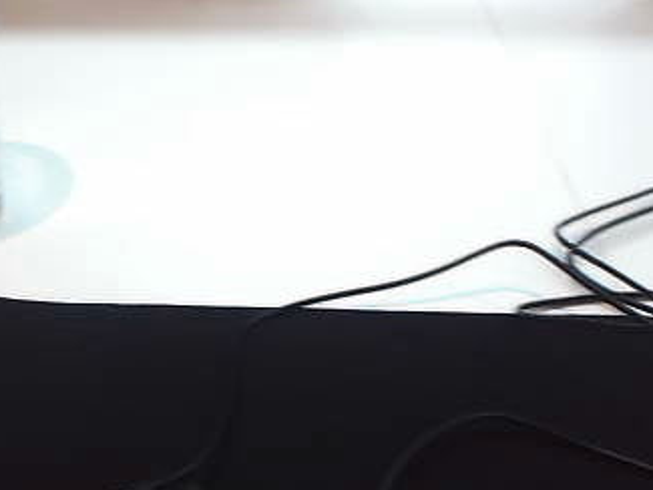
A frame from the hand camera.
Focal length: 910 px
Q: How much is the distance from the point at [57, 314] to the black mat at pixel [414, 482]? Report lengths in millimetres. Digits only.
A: 152
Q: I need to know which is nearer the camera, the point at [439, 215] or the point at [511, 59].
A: point at [439, 215]
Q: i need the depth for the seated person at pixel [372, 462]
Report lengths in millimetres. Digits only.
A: not in view
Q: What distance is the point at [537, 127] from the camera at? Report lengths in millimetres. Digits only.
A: 514
